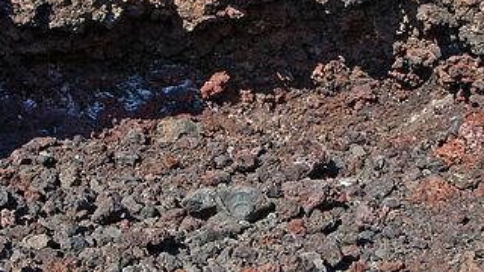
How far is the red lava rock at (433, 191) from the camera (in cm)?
557.0
